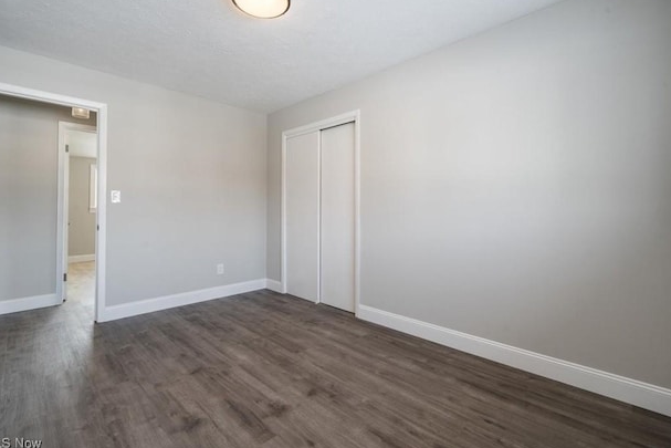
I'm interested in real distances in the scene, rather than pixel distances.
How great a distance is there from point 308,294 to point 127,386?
2.24 meters

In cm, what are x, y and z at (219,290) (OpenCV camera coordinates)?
(-157, 90, 408)

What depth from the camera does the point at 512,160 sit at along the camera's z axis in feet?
7.42

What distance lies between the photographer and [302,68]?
118 inches

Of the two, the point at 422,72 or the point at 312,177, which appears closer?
the point at 422,72

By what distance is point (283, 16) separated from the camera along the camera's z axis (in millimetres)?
2194

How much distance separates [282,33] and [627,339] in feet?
10.5

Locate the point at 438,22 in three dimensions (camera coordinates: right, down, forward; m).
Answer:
(0.78, -1.52, 2.27)

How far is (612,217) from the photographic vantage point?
6.17 ft

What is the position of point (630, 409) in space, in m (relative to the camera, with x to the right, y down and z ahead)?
(1.72, 1.08, 1.78)

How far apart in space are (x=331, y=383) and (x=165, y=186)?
294 cm

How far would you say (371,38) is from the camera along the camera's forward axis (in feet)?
8.13

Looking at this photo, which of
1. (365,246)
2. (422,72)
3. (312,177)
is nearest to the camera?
(422,72)

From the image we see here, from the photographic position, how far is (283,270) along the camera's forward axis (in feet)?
14.1

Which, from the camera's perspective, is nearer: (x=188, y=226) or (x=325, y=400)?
(x=325, y=400)

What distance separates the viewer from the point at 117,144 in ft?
10.6

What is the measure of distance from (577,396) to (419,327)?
1.17m

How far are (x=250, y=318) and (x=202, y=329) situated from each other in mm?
494

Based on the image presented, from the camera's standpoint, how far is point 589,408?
1.79 m

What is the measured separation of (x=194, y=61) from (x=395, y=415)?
334cm

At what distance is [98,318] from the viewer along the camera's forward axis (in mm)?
3129

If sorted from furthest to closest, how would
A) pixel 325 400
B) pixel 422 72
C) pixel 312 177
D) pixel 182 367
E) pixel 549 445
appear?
pixel 312 177, pixel 422 72, pixel 182 367, pixel 325 400, pixel 549 445

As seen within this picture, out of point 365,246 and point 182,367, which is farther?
point 365,246
